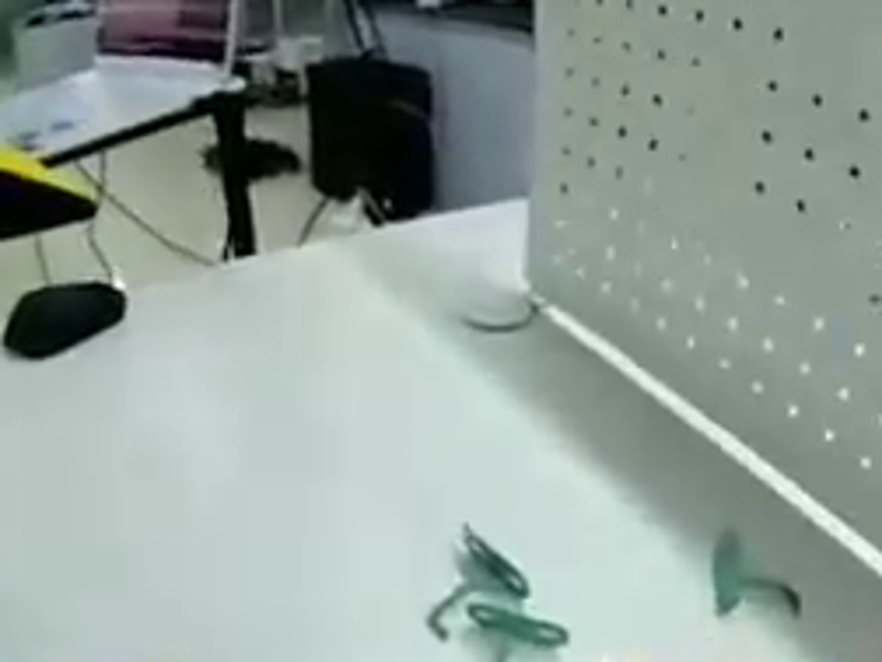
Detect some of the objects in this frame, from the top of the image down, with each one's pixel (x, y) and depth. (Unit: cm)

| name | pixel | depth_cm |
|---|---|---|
| black computer mouse | [43, 323] | 49.9 |
| green hook | [477, 555] | 32.5 |
| green hook | [733, 576] | 29.3 |

